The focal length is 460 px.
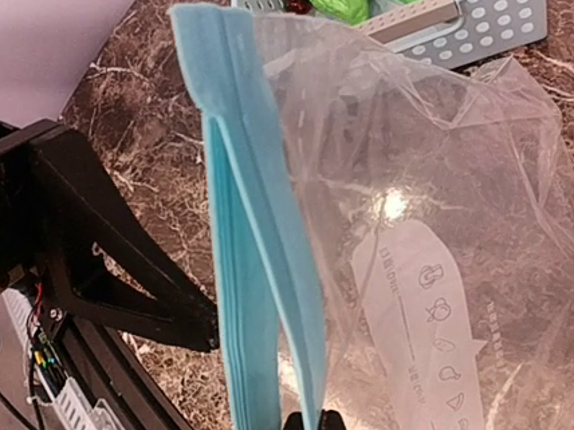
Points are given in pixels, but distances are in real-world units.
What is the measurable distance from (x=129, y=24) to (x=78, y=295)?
51.3 cm

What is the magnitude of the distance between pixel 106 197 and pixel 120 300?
3.6 centimetres

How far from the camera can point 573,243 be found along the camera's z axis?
22.2 cm

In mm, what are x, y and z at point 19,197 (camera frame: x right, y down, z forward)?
(-85, -5, 129)

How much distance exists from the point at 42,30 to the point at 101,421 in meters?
0.496

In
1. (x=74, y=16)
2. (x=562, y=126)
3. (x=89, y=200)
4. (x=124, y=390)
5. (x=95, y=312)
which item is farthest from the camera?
(x=74, y=16)

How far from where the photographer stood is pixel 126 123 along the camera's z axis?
477mm

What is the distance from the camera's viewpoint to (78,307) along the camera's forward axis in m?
0.148

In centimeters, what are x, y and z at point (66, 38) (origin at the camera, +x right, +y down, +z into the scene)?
(-31.2, -24.3, 56.2)

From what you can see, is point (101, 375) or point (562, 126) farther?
point (101, 375)

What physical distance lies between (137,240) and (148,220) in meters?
0.306

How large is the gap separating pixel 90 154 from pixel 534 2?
25.3 centimetres

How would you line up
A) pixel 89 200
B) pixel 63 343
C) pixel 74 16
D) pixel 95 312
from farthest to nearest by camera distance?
pixel 74 16 → pixel 63 343 → pixel 95 312 → pixel 89 200

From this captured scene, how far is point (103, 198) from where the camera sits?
12.2cm

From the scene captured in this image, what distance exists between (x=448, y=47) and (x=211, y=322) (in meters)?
0.235

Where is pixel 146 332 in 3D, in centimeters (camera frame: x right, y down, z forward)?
(-4.3, 3.6, 13.4)

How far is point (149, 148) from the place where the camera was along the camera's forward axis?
17.37 inches

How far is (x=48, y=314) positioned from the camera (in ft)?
1.481

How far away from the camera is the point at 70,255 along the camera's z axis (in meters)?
0.140

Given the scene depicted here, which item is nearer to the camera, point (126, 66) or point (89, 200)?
point (89, 200)

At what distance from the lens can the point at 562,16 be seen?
0.261 m

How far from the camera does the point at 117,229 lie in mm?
118

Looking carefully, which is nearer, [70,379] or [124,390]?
[124,390]
